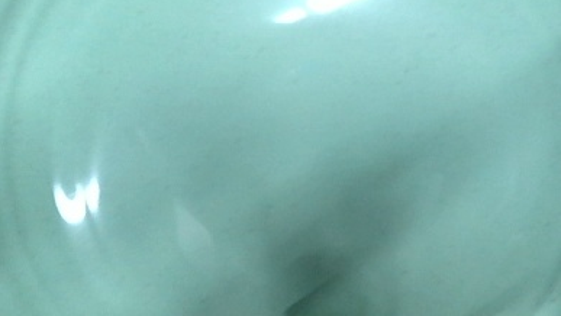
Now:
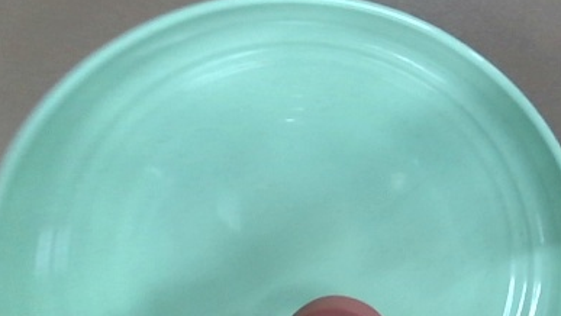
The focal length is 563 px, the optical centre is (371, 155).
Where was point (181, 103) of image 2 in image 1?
out of view
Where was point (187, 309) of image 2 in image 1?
[159, 226]
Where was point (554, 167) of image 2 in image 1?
out of view
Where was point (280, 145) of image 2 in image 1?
out of view
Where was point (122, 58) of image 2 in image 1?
out of view
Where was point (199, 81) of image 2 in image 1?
out of view
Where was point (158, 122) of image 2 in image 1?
out of view
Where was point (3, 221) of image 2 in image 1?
out of view
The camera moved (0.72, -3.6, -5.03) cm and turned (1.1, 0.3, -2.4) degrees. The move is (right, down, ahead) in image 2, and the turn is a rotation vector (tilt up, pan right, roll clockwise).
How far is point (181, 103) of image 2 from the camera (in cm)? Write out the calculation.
In image 1: out of view, so can't triangulate
Depth: about 18.8 cm
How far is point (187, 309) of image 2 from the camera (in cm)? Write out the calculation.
In image 1: (159, 226)
Lens distortion: small
Without the rotation = (159, 226) rotated by (-1.1, -0.3, 2.4) degrees = (152, 228)
Shift in y = 228 - 309 = -81 px
Pixels from centre = 228 - 155 = 73 px
Depth = (focal length * move down - pixels from centre * move ahead) / shift = (563 * (-3.6) - 73 * (-5.03)) / (-81) = (-2026.8 - (-367.19)) / (-81) = -1659.61 / (-81) = 20.5 cm
